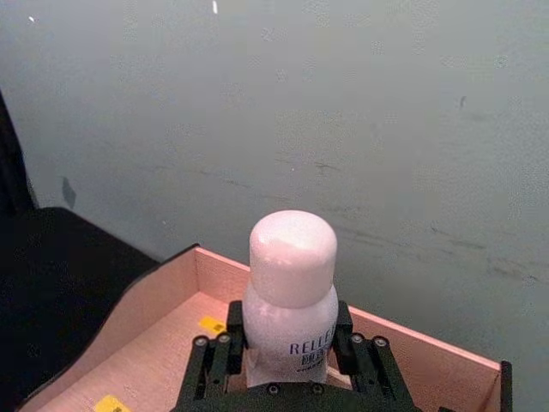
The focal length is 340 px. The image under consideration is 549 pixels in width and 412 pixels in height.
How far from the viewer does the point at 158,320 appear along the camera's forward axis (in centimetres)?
32.3

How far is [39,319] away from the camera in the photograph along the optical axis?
0.440m

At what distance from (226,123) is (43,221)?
55.3 cm

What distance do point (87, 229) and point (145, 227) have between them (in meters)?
0.185

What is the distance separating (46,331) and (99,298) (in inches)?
2.96

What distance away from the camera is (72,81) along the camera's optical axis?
550mm

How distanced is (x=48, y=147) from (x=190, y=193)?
1.478 ft

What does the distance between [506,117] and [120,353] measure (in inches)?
13.66

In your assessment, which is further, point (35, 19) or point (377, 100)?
point (35, 19)

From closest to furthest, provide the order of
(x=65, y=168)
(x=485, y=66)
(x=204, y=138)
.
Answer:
(x=485, y=66) < (x=204, y=138) < (x=65, y=168)

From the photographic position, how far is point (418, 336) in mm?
237

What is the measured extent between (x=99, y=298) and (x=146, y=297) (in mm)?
228

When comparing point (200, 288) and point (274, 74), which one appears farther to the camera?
point (200, 288)

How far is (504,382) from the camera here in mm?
200

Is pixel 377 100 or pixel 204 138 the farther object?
pixel 204 138

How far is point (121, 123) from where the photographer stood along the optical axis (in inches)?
19.91

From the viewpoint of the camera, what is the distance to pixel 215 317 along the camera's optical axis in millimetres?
330

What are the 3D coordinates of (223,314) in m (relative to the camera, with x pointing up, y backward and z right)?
(-0.107, -0.332, -0.048)

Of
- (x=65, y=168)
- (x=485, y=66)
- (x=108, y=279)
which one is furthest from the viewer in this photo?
(x=65, y=168)

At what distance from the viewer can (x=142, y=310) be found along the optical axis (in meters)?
0.305

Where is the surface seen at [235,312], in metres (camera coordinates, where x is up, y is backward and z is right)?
(-0.047, -0.148, -0.016)

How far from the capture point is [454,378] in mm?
230

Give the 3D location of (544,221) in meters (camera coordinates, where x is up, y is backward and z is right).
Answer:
(-0.010, -0.229, 0.186)
